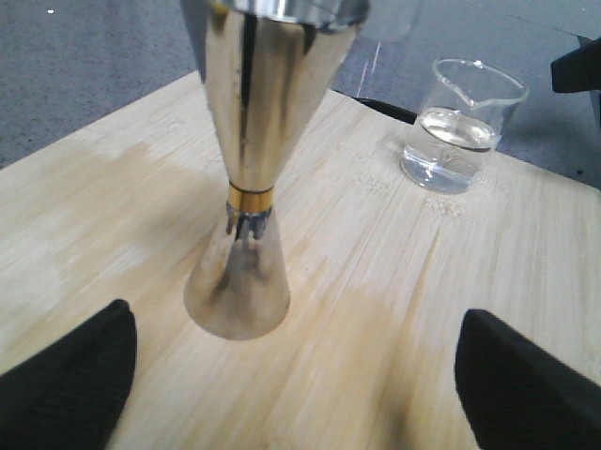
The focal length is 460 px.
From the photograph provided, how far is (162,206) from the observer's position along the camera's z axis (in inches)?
8.52

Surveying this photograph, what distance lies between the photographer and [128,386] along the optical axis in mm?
98

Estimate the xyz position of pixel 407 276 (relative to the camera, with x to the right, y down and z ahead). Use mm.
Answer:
(48, 32, 210)

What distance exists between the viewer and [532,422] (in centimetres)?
8.1

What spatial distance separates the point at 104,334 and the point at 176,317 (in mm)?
84

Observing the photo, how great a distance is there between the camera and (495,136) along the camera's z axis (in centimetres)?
24.5

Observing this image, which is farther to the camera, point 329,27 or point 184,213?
point 184,213

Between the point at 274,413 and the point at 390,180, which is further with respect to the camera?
the point at 390,180

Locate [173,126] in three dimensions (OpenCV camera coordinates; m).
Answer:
(-0.074, -0.046, 0.269)

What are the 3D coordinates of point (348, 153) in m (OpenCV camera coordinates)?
(0.029, -0.032, 0.281)

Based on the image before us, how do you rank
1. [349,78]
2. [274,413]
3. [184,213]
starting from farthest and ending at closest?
[349,78]
[184,213]
[274,413]

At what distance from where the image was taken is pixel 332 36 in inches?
3.98

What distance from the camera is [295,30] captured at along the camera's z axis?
0.311 ft

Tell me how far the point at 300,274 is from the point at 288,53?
118mm

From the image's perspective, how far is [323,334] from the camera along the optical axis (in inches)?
7.03

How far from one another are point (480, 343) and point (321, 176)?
16.5 centimetres

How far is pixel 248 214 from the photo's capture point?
15.0cm

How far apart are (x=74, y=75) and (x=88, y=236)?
18.1 cm

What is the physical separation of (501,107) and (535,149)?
0.530 feet

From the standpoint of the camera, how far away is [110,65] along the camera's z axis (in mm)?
347

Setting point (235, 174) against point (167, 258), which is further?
point (167, 258)

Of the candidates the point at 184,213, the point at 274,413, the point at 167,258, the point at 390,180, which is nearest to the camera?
the point at 274,413

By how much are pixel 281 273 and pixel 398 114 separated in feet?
0.68
